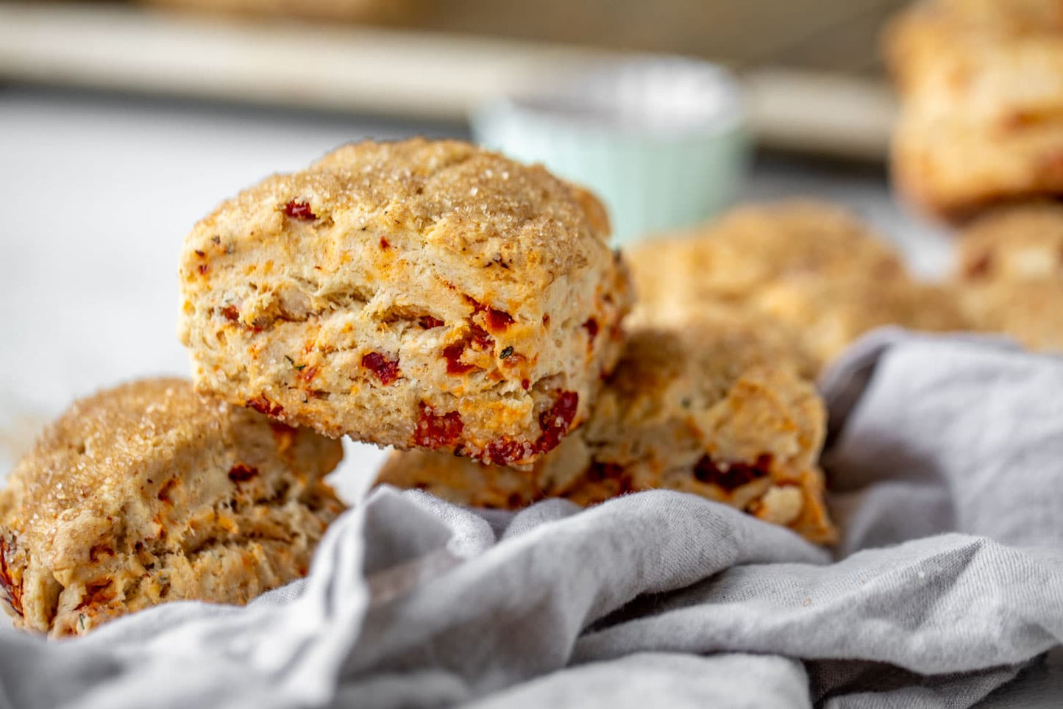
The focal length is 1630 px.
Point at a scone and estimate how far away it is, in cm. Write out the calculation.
Pixel: (672, 436)
Opposite edges: (379, 477), (822, 413)
Size in the image = sqrt((822 - 379)^2 + (477 - 413)^2) = 448 px
Actual size ≈ 7.8 cm
Distance = focal length * actual size / size in the image = 1630 * 7.8 / 448 = 28.4 cm
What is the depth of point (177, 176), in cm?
52.9
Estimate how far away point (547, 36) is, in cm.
59.7
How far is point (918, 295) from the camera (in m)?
0.356
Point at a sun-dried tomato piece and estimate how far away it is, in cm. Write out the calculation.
Pixel: (731, 472)
Opposite edges: (694, 474), (768, 470)
Size in the image = sqrt((768 - 694)^2 + (474 - 470)^2) = 74 px
Actual size ≈ 1.3 cm
Distance = focal length * actual size / size in the image = 1630 * 1.3 / 74 = 28.6 cm
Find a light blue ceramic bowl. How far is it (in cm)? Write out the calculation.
Pixel: (633, 140)
Opposite edges: (472, 118), (747, 152)
Size in the image = sqrt((747 - 472)^2 + (152 - 118)^2) = 277 px
Actual size ≈ 8.1 cm
Distance = focal length * actual size / size in the image = 1630 * 8.1 / 277 = 47.7 cm
